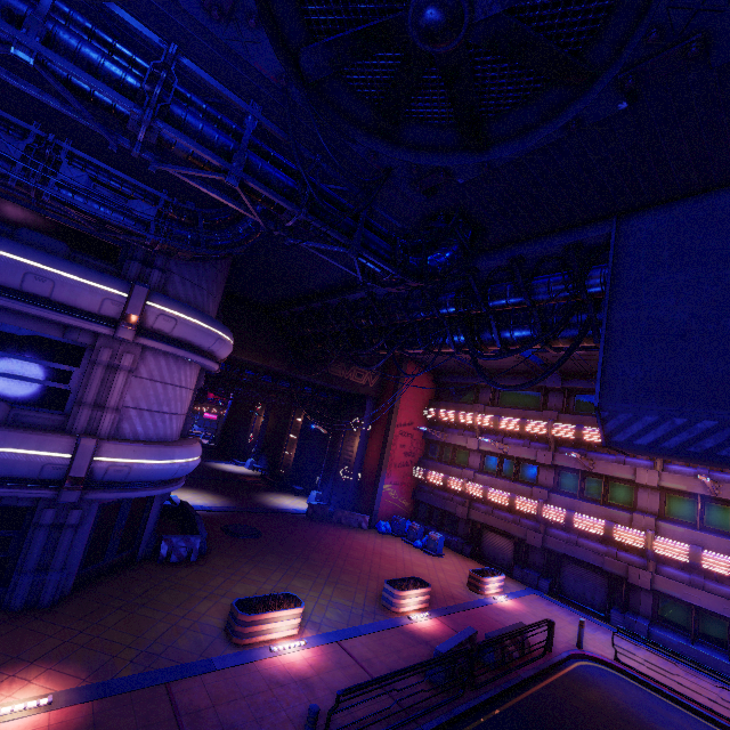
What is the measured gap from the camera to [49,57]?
433 centimetres

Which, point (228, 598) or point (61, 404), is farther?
point (228, 598)

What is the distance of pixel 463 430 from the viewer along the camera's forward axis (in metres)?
27.1

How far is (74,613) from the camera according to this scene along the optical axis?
399 inches

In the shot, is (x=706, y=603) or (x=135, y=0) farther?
(x=706, y=603)

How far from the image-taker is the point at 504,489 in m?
23.3

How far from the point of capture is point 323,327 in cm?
1986

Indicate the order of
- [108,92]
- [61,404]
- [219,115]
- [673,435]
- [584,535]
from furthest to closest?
1. [584,535]
2. [61,404]
3. [673,435]
4. [219,115]
5. [108,92]

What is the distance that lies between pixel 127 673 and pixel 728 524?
2300cm

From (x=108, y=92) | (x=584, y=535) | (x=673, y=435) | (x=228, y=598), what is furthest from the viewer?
(x=584, y=535)

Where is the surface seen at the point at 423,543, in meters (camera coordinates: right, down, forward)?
(3.79, 11.53, 23.58)

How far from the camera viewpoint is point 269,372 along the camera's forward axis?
25984 millimetres

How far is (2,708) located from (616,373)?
13.7m

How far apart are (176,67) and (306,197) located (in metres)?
3.96

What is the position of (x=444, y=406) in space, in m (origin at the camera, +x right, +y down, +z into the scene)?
(6.23, 3.27, 28.70)

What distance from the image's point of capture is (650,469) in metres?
18.4

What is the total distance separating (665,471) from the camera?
58.9 ft

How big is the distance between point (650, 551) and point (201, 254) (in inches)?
883

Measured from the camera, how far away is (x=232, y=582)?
544 inches

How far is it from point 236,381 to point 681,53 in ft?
86.1

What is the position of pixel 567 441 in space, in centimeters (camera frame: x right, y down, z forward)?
(1205, 458, 2172)

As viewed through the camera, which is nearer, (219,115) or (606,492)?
(219,115)

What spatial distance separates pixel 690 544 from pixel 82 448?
77.4 ft
